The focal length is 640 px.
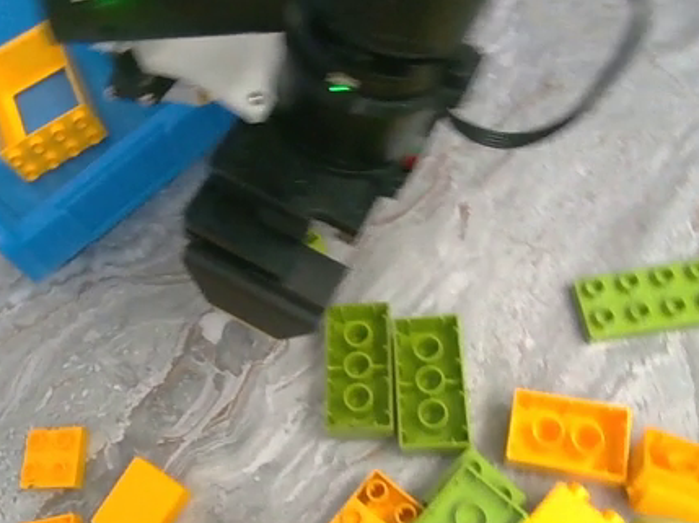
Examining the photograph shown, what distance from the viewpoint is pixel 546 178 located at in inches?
14.56

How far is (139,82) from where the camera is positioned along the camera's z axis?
0.816ft

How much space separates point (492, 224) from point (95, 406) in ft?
0.79

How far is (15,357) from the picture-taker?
1.173ft

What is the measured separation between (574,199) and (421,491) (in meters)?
0.18

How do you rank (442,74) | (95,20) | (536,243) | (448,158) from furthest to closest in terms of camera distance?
(448,158), (536,243), (442,74), (95,20)

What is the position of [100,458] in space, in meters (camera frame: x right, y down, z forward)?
(-0.132, 0.104, 0.321)

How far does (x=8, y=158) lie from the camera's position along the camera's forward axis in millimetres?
392

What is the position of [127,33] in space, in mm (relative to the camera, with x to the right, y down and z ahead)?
(-54, -55, 155)

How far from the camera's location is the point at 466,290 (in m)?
0.34

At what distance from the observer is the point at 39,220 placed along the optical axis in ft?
1.09

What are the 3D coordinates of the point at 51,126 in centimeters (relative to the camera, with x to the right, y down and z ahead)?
(-18.8, -8.6, 39.5)

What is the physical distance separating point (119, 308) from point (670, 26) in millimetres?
368

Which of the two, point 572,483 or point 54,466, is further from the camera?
point 54,466

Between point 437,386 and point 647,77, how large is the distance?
23.0 cm

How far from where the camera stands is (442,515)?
26.4 centimetres

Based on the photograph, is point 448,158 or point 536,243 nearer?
point 536,243

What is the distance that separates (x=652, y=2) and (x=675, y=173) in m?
0.13

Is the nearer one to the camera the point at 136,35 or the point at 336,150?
the point at 136,35

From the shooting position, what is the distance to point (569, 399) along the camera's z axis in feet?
0.94

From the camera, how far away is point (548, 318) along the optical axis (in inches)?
12.96

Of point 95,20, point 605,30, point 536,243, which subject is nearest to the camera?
point 95,20

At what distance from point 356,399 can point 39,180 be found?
26.9 cm
